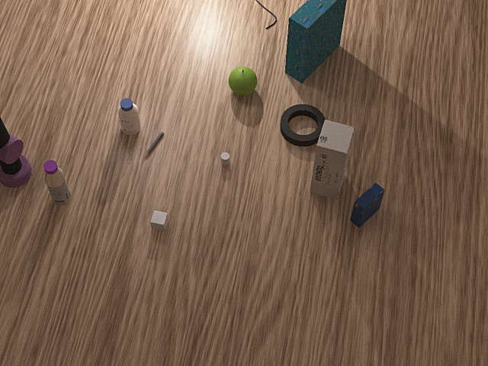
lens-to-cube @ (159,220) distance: 1.92 m
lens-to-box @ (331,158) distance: 1.85 m
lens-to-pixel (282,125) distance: 2.07 m
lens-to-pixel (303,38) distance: 2.02 m
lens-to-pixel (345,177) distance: 2.02 m
